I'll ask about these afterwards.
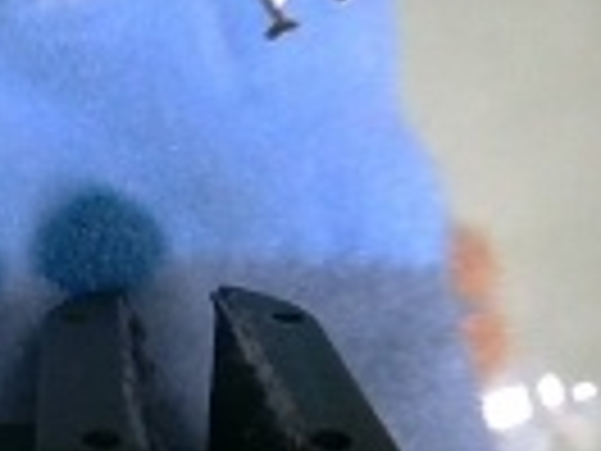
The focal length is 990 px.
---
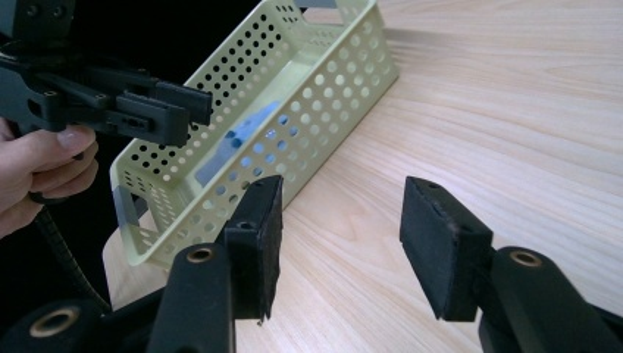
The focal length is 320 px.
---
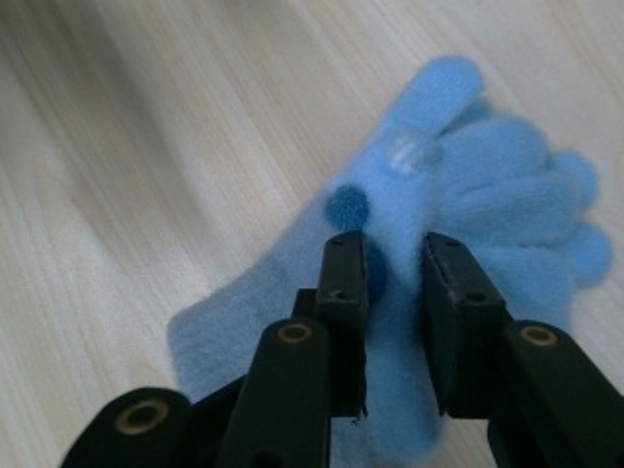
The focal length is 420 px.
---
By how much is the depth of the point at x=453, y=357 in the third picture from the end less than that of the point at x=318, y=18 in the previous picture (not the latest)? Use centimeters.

37.3

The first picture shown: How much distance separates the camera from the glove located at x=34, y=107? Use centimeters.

9.0

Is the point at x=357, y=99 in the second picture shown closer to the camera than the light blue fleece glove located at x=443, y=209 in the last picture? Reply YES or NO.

NO

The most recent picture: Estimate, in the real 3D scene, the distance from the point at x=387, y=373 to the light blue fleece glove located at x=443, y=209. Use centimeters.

3.8

